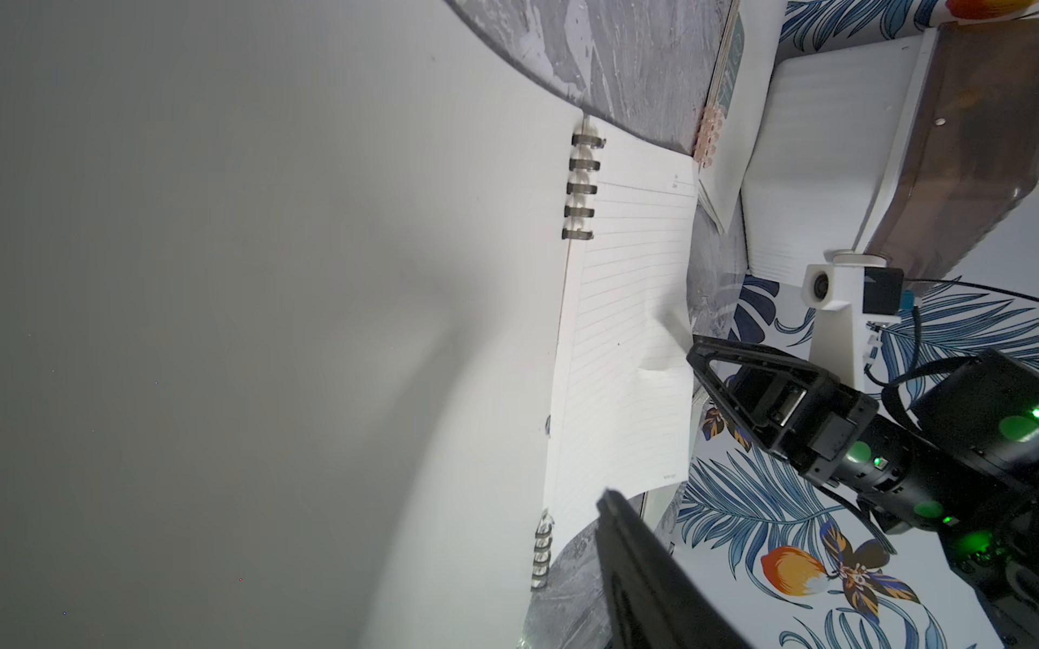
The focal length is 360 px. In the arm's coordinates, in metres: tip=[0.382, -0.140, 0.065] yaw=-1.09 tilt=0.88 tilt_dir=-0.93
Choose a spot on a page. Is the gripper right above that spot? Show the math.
Page: at (622, 388)
Where the gripper would land: (398, 428)
Offset right in the image ≈ 0.186 m
Offset up in the image ≈ -0.070 m (as if seen from straight overhead; perspective puts the point's pixel above the landing spot)
Image right, in the arm's axes = (cos(yaw), sin(yaw)) = (cos(-1.09), sin(-1.09)) = (0.462, -0.887)
Image up, in the arm's axes = (-sin(yaw), cos(yaw)) = (0.887, 0.462)
Move = offset right × image right + offset up × image up = 0.186 × (0.462, -0.887) + (-0.070) × (0.887, 0.462) = (0.024, -0.197) m
New position = tip + move = (0.382, -0.140) + (0.024, -0.197) = (0.406, -0.337) m
Length of the move = √(0.024² + (-0.197)²) = 0.198 m
Lined up (within 0.02 m)? 0.198 ≥ 0.02, so no
